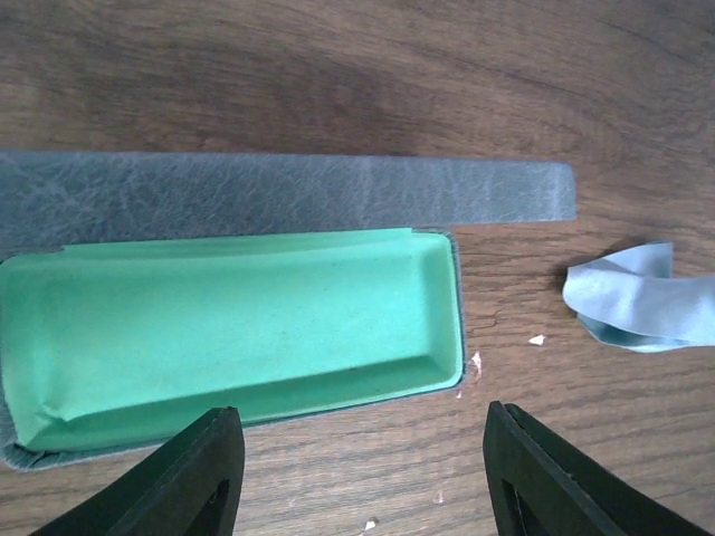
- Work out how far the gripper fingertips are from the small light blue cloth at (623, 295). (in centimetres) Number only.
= 18.0
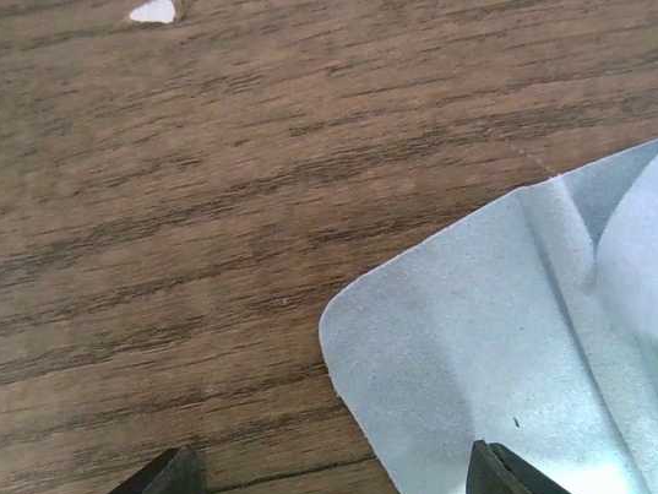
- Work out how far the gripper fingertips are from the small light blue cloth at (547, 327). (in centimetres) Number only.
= 5.3
